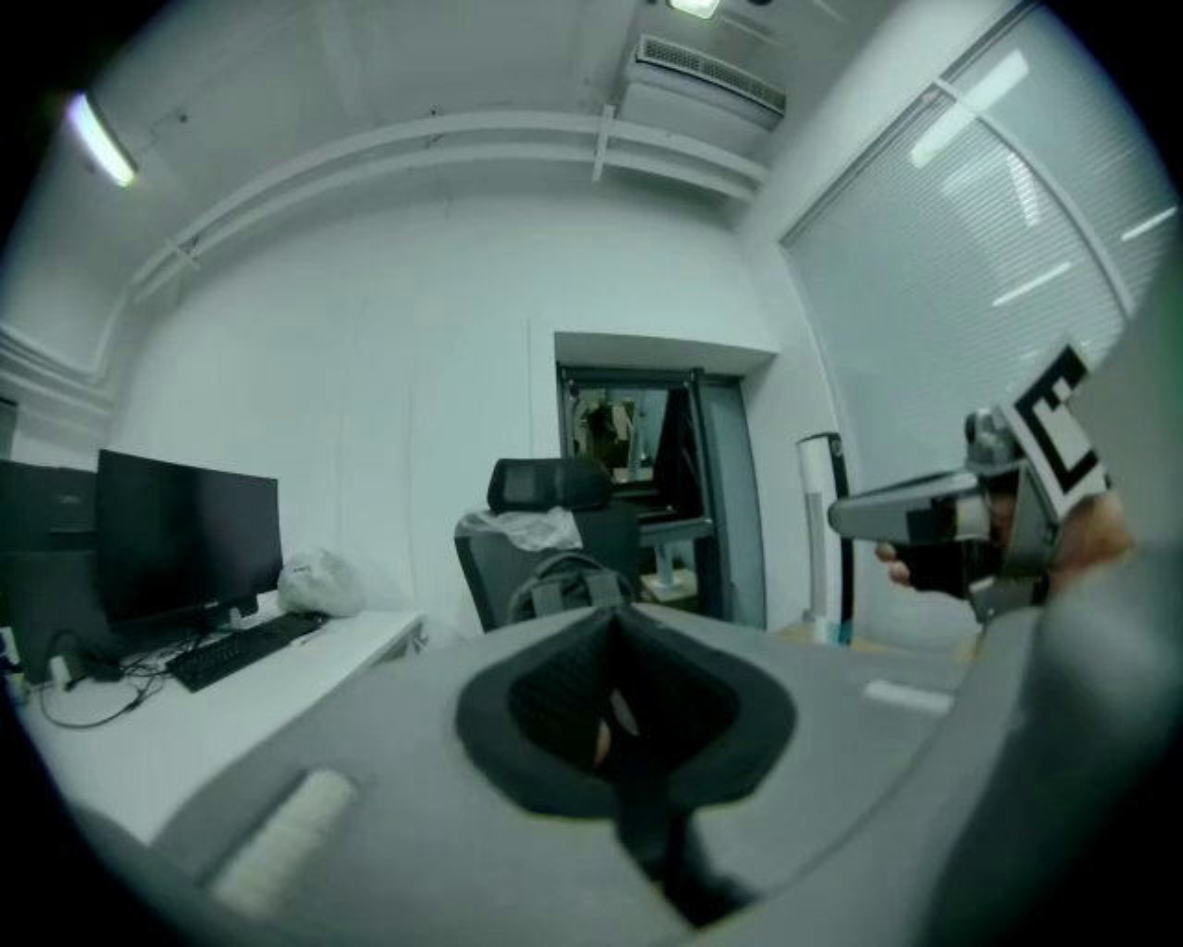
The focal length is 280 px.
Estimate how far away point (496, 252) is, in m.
1.046
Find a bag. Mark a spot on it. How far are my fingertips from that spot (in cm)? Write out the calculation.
Where the fingertips would meet: pixel (618, 599), depth ≈ 11.0 cm
Bag: pixel (564, 583), depth ≈ 55.2 cm
Ahead = object depth − fingertip depth = 55.2 − 11.0 = 44.2 cm
Right of the fingertips ≈ -7.9 cm
Down from the fingertips ≈ 18.0 cm
Total distance = √(ahead² + right² + down²) = √(44.2² + (-7.9)² + 18.0²) = 48.4 cm
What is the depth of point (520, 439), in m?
0.965
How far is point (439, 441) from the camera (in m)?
0.914
